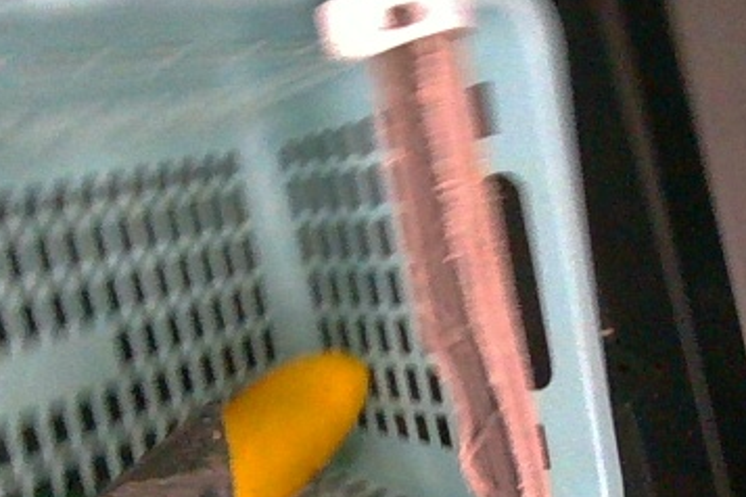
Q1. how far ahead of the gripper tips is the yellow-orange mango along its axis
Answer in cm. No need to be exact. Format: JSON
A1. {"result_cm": 24}

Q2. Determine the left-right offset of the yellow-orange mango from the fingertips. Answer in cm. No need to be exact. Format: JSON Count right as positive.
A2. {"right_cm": -9}

